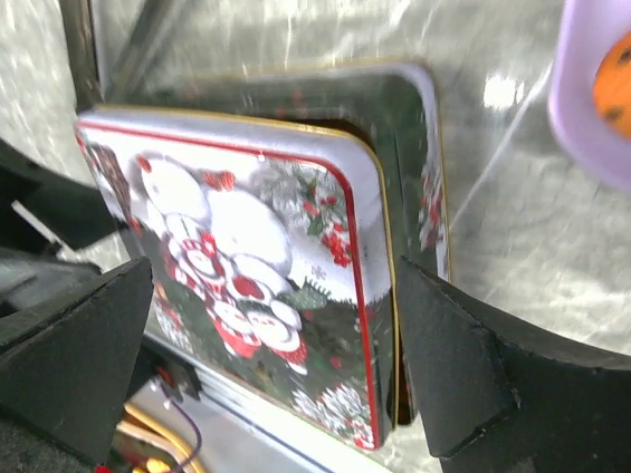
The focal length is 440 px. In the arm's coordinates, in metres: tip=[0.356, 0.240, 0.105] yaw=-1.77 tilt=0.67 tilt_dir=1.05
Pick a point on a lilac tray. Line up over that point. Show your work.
Lilac tray: at (599, 11)
Spot straight below the gripper: (300, 242)
Error right in the image ≈ 0.059 m
Error up in the image ≈ 0.074 m
Image right, in the arm's axes = (cos(yaw), sin(yaw)) = (cos(-1.77), sin(-1.77)) = (-0.198, -0.980)
Image up, in the arm's axes = (-sin(yaw), cos(yaw)) = (0.980, -0.198)
Move = error right · image right + error up · image up = 0.059 · (-0.198, -0.980) + 0.074 · (0.980, -0.198) = (0.061, -0.072) m
Goal = tip + move = (0.356, 0.240) + (0.061, -0.072) = (0.417, 0.168) m
Distance to move = √(0.061² + (-0.072)²) = 0.094 m
Lined up before moving (within 0.02 m)? 0.094 ≥ 0.02, so no
